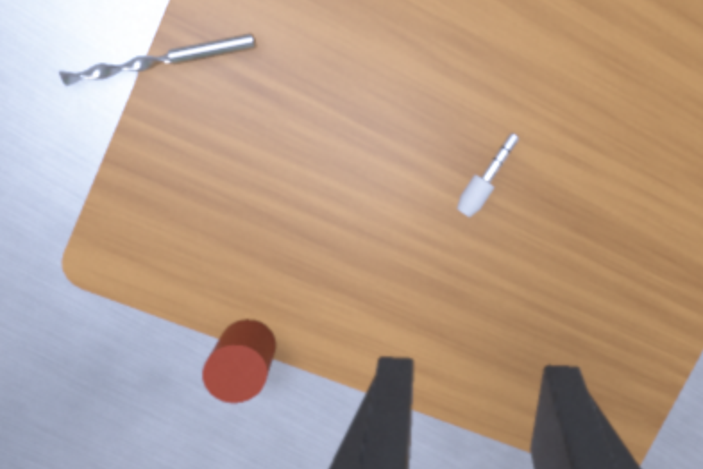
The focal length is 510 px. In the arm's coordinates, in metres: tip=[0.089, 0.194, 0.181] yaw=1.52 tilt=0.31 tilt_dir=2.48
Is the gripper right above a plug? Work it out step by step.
Plug: pixel (478, 185)
Where the gripper would land: (379, 211)
Offset right in the picture ≈ 0.051 m
Offset up in the picture ≈ 0.018 m
Picture right, in the arm's axes = (cos(yaw), sin(yaw)) = (cos(1.52), sin(1.52)) = (0.051, 0.999)
Picture up, in the arm's axes = (-sin(yaw), cos(yaw)) = (-0.999, 0.051)
Move = offset right · picture right + offset up · picture up = 0.051 · (0.051, 0.999) + 0.018 · (-0.999, 0.051) = (-0.015, 0.052) m
New position = tip + move = (0.089, 0.194) + (-0.015, 0.052) = (0.074, 0.246) m
Distance to move = √((-0.015)² + 0.052²) = 0.054 m
Lined up (within 0.02 m)? 0.054 ≥ 0.02, so no
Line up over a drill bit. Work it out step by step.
Drill bit: pixel (170, 56)
Where the gripper would land: (379, 211)
Offset right in the picture ≈ -0.101 m
Offset up in the picture ≈ 0.074 m
Picture right, in the arm's axes = (cos(yaw), sin(yaw)) = (cos(1.52), sin(1.52)) = (0.051, 0.999)
Picture up, in the arm's axes = (-sin(yaw), cos(yaw)) = (-0.999, 0.051)
Move = offset right · picture right + offset up · picture up = -0.101 · (0.051, 0.999) + 0.074 · (-0.999, 0.051) = (-0.079, -0.097) m
New position = tip + move = (0.089, 0.194) + (-0.079, -0.097) = (0.010, 0.097) m
Distance to move = √((-0.079)² + (-0.097)²) = 0.125 m
Already lined up (within 0.02 m)? 0.125 ≥ 0.02, so no
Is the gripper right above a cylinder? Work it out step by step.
Cylinder: pixel (240, 362)
Where the gripper would land: (379, 211)
Offset right in the picture ≈ -0.067 m
Offset up in the picture ≈ -0.068 m
Picture right, in the arm's axes = (cos(yaw), sin(yaw)) = (cos(1.52), sin(1.52)) = (0.051, 0.999)
Picture up, in the arm's axes = (-sin(yaw), cos(yaw)) = (-0.999, 0.051)
Move = offset right · picture right + offset up · picture up = -0.067 · (0.051, 0.999) + (-0.068) · (-0.999, 0.051) = (0.065, -0.070) m
New position = tip + move = (0.089, 0.194) + (0.065, -0.070) = (0.154, 0.124) m
Distance to move = √(0.065² + (-0.070)²) = 0.096 m
Lined up (within 0.02 m)? 0.096 ≥ 0.02, so no
